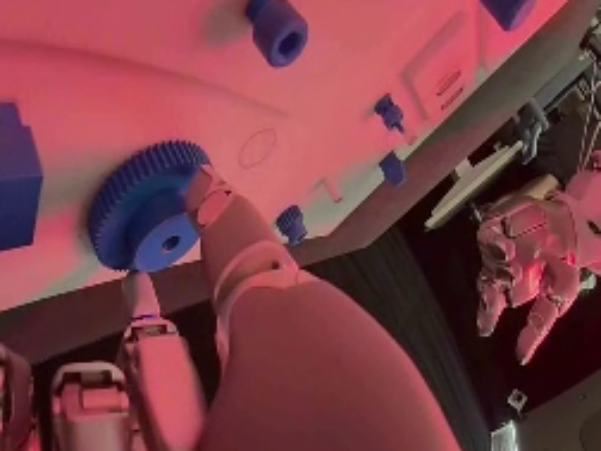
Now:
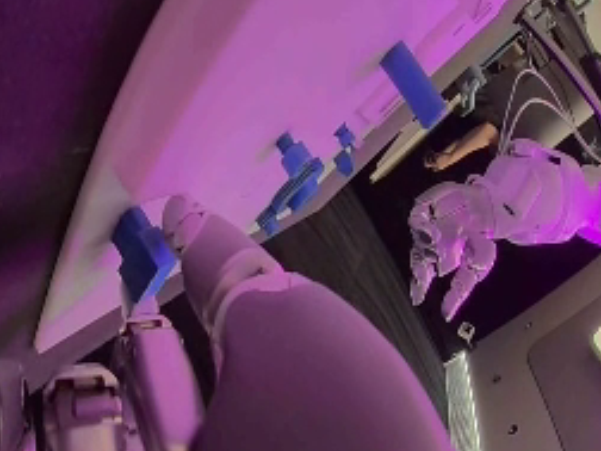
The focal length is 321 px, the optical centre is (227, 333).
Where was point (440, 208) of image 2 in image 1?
[513, 225]
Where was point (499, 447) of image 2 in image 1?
out of view
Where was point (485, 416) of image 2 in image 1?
out of view
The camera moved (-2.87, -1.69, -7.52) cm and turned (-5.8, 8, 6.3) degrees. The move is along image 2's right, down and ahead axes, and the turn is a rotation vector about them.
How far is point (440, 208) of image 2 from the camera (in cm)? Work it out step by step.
Same point in image 1: (513, 225)
Lens distortion: too large to triangulate
Depth by eye ≈ 33.9 cm
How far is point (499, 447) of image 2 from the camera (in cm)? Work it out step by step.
Same point in image 1: out of view, so can't triangulate
Depth by eye ≈ 164.7 cm
